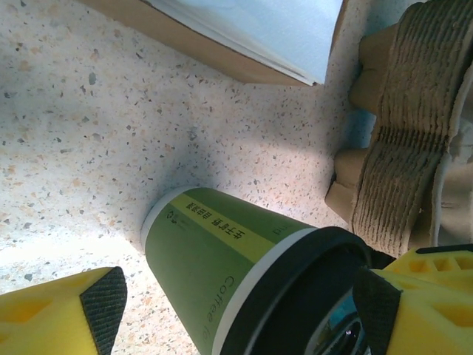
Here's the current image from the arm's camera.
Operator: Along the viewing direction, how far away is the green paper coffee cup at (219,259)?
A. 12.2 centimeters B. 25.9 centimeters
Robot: A
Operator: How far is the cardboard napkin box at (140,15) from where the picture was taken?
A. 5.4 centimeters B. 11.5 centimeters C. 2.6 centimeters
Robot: B
